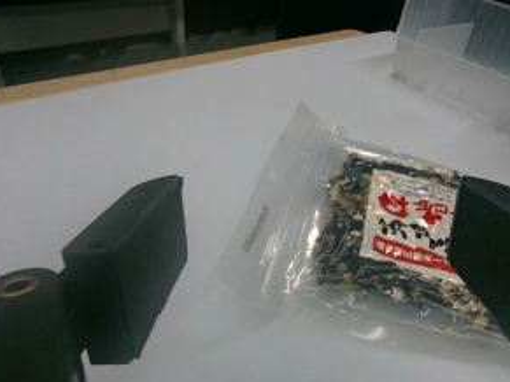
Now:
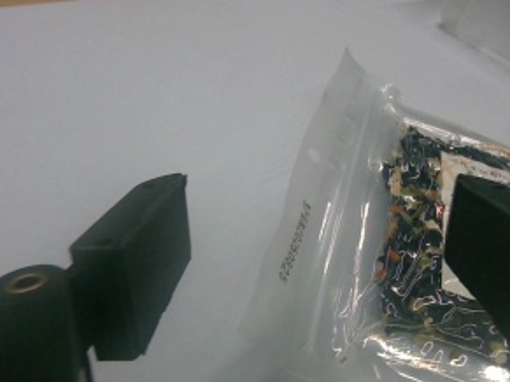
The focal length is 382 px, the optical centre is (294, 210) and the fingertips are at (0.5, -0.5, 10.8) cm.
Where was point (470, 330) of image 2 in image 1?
[377, 280]
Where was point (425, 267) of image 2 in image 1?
[349, 243]
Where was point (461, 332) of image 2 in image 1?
[371, 281]
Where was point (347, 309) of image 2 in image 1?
[291, 270]
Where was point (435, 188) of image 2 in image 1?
[364, 193]
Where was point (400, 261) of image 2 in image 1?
[332, 241]
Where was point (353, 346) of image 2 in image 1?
[295, 291]
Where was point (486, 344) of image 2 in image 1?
[389, 289]
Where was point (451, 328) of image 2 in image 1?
[363, 279]
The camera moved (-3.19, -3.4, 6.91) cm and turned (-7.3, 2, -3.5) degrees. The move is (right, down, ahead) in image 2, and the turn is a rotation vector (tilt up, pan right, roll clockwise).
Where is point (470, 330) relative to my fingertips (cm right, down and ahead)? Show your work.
In image 1: (377, 280)
Lens distortion: small
Without the rotation = (377, 280) rotated by (7.3, -2, 3.5) degrees = (359, 235)
Parallax in x = 359 - 470 = -111 px
Pixels from centre = 359 - 294 = 65 px
Depth = (focal length × move right - pixels from centre × move ahead) / parallax = (382 × (-3.19) - 65 × 6.91) / (-111) = (-1218.58 - 449.15) / (-111) = -1667.73 / (-111) = 15.0 cm
Right of the camera = (x - centre x) × depth / focal length = (470 - 294) × 15.0 / 382 = 6.9 cm
Down from the camera = (y - centre y) × depth / focal length = (330 - 210) × 15.0 / 382 = 4.7 cm
From the fingertips = (right, down, depth) - fingertips = (6.9, 4.7, 15.0) - (0.5, -0.5, 10.8) = (6.4, 5.2, 4.2) cm
Would closing now pinch that exact spot? no
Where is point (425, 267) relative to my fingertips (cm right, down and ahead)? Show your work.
In image 1: (349, 243)
Lens distortion: small
Without the rotation = (349, 243) rotated by (7.3, -2, 3.5) degrees = (335, 197)
Parallax in x = 335 - 425 = -90 px
Pixels from centre = 335 - 294 = 41 px
Depth = (focal length × move right - pixels from centre × move ahead) / parallax = (382 × (-3.19) - 41 × 6.91) / (-90) = (-1218.58 - 283.31) / (-90) = -1501.89 / (-90) = 16.7 cm
Right of the camera = (x - centre x) × depth / focal length = (425 - 294) × 16.7 / 382 = 5.7 cm
Down from the camera = (y - centre y) × depth / focal length = (267 - 210) × 16.7 / 382 = 2.5 cm
From the fingertips = (right, down, depth) - fingertips = (5.7, 2.5, 16.7) - (0.5, -0.5, 10.8) = (5.2, 3.0, 5.9) cm
Would closing now pinch that exact spot? no
